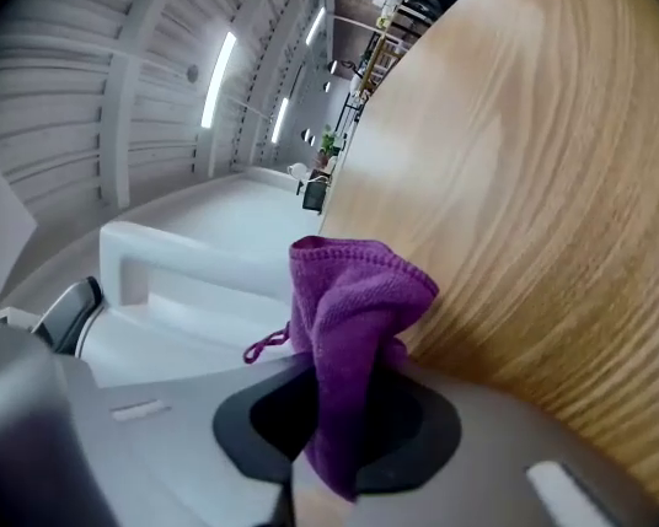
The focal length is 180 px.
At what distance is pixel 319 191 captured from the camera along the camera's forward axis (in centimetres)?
193.7

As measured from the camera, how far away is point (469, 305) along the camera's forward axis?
68mm

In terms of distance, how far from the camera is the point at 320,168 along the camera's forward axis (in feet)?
5.781

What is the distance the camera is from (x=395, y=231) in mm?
157

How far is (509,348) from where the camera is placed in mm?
45

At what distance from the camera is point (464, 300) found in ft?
0.235

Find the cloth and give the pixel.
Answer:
(357, 299)
